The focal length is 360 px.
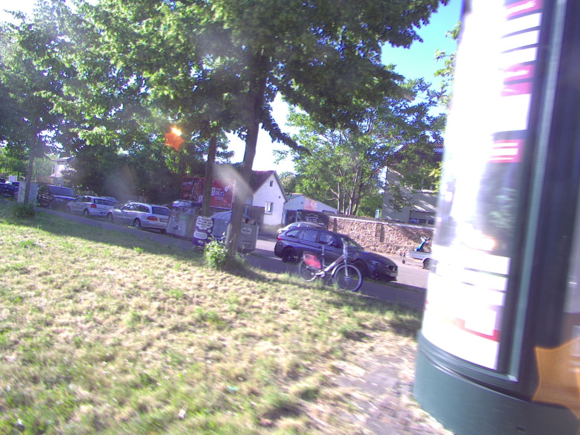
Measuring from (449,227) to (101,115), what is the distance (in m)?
8.70

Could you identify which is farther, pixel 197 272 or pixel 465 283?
pixel 197 272

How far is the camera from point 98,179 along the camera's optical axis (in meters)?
48.0

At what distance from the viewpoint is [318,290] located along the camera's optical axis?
286 inches

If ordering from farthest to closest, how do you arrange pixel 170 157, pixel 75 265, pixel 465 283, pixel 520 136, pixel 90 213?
pixel 90 213 → pixel 170 157 → pixel 75 265 → pixel 465 283 → pixel 520 136

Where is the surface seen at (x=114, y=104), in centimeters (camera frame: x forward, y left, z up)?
(790, 369, 229)

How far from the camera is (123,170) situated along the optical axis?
35.2m

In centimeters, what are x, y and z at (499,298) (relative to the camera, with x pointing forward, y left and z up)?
(251, -153, -57)

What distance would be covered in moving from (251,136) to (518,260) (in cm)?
644

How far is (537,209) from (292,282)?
19.1 feet

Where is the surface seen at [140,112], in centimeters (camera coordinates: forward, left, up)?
(811, 325, 220)

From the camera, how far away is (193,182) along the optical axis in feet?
122

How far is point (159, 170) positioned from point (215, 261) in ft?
104

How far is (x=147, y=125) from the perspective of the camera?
8366 mm

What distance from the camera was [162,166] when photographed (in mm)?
34157

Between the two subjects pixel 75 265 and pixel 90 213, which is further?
pixel 90 213

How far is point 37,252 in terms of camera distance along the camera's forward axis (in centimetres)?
786

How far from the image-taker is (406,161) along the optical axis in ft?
81.4

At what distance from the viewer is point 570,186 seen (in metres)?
2.32

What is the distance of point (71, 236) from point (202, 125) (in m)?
6.20

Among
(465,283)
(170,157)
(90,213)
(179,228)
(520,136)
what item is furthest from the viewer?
(90,213)

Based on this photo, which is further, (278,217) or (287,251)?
(278,217)

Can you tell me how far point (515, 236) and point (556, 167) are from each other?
1.70 ft
